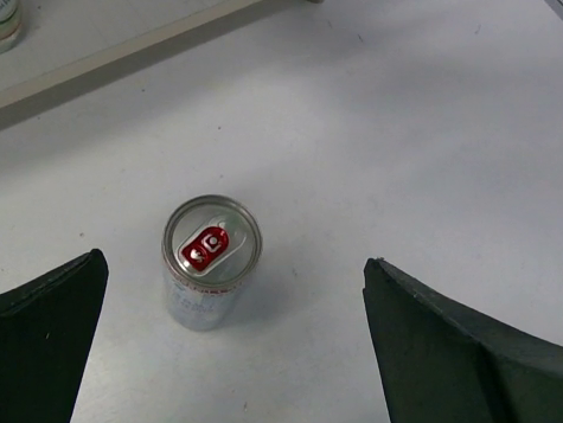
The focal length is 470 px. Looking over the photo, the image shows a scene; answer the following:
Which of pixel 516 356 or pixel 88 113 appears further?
pixel 88 113

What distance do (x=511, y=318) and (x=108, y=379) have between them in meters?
0.33

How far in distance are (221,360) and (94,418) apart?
0.10 metres

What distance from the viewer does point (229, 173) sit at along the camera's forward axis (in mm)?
400

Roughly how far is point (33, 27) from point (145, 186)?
0.15 metres

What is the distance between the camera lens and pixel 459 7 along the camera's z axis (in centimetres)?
55.0

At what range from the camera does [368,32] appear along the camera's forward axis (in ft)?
1.65

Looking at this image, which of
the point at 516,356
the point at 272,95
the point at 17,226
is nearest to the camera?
the point at 516,356

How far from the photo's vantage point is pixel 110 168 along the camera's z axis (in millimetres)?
378

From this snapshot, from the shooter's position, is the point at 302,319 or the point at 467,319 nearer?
the point at 467,319

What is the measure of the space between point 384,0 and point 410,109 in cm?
14.7

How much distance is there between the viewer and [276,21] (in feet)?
1.57

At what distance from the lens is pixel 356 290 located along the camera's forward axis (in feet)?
1.26

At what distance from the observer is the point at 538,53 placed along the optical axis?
1.795 feet

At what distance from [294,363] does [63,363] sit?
257 mm

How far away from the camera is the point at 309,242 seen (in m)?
0.39

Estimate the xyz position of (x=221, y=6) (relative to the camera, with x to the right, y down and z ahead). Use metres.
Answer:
(-0.052, -0.175, 0.393)

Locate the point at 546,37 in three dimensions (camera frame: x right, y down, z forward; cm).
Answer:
(31.3, -20.6, 56.3)

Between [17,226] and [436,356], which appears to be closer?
[436,356]

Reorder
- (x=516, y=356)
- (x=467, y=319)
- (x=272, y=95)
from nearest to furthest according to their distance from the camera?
(x=516, y=356)
(x=467, y=319)
(x=272, y=95)

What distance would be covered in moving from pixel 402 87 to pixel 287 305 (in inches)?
10.24

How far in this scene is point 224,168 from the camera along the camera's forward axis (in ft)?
1.31

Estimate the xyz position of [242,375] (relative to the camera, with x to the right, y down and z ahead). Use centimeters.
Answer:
(-2.9, 12.0, 34.0)
